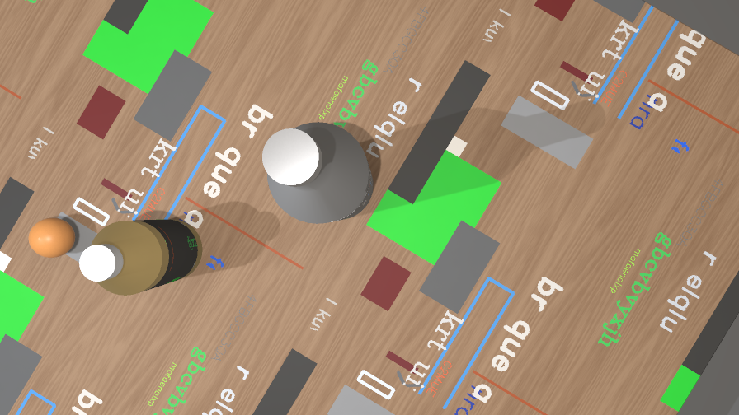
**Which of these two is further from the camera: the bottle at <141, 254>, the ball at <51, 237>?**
the ball

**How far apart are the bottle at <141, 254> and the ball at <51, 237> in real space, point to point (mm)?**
156 millimeters

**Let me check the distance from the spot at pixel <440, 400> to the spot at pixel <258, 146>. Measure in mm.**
342 millimeters

